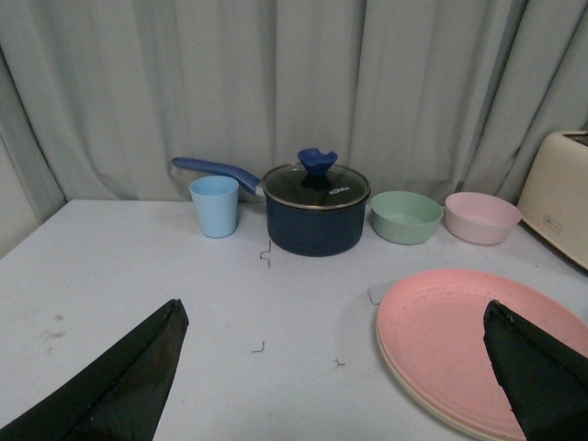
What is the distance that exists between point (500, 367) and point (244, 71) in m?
0.55

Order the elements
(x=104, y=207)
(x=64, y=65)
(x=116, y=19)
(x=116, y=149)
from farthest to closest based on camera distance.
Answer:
(x=104, y=207) → (x=116, y=149) → (x=64, y=65) → (x=116, y=19)

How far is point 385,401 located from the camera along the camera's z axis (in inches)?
13.86

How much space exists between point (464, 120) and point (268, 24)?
0.34m

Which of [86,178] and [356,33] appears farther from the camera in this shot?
[86,178]

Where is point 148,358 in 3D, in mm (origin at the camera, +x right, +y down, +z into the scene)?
(-32, 29, 79)

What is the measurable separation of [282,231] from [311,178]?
95mm

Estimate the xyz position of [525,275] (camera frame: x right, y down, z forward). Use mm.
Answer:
(340, 72, 532)

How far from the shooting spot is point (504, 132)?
60.2 centimetres

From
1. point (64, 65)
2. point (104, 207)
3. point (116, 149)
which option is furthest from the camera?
point (104, 207)

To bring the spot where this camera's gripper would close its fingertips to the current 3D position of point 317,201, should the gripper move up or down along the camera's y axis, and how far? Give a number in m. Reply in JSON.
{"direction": "up", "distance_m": 0.055}

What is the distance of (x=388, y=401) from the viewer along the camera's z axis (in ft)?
1.16

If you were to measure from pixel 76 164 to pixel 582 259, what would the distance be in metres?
0.83

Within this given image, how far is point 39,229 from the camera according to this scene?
0.61 metres

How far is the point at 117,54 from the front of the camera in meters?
0.53

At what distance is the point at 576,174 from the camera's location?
1.742 feet

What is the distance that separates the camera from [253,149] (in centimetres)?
62.4

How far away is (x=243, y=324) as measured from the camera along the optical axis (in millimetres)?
439

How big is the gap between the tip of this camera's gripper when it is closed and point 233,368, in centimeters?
32.0

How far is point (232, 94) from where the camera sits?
1.877ft

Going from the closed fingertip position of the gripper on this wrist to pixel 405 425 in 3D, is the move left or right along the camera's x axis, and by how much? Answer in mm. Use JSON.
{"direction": "right", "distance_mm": 93}

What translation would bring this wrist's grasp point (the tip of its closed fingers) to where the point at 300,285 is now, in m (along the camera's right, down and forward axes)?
(0.001, 0.060, 0.401)

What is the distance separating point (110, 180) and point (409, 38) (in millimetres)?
559

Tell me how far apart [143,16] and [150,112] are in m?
0.14

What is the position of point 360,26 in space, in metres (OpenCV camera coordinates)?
(0.095, -0.285, 0.521)

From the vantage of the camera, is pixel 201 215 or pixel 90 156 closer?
pixel 201 215

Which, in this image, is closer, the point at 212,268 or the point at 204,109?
the point at 212,268
